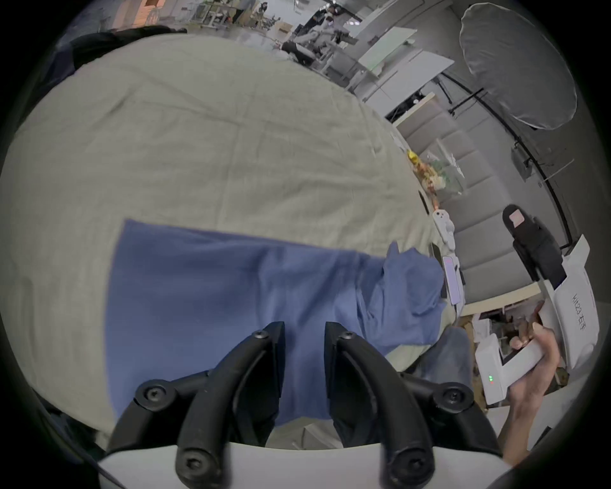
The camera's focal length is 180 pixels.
Estimate the distance between the camera and the point at column 195, row 220. A rough figure will do. Answer: roughly 0.15 metres
Estimate the distance between the camera and the point at column 296, row 298. A rough figure will do. Answer: roughly 0.17 metres
Estimate the distance between the camera and the point at column 291, row 145. A rough figure will do. Answer: roughly 0.26 metres
Estimate the distance between the camera and the point at column 217, row 233. A rough figure will do. Answer: roughly 0.15 metres
Estimate the distance between the camera and the point at column 336, row 189. A rough figure will do. Answer: roughly 0.27 metres
